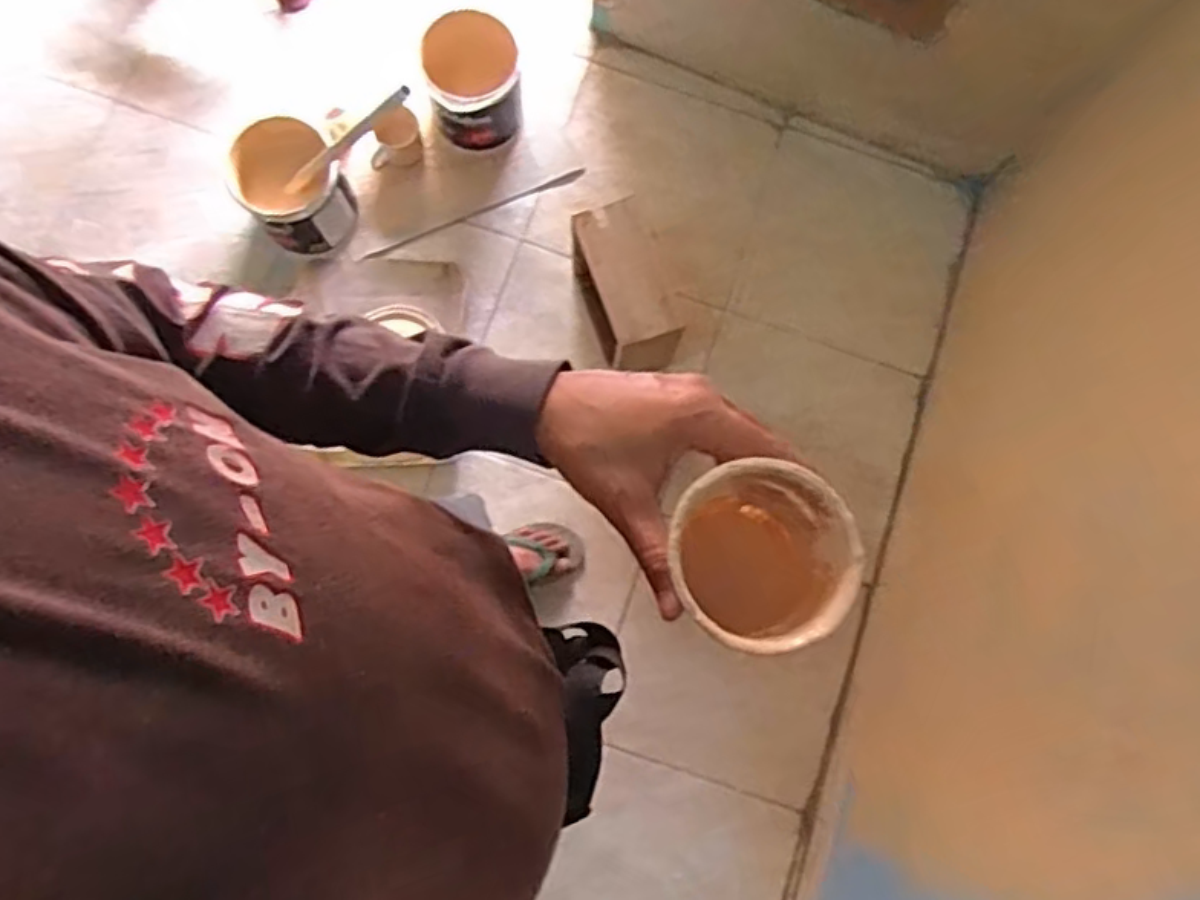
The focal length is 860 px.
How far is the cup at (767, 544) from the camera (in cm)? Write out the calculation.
Endpoints: (669, 556), (865, 556)
True size: about 10.2 cm
Size in the image = 865 - 669 = 196 px
Depth = focal length * true size / size in the image = 860 * 10.2 / 196 = 44.8 cm
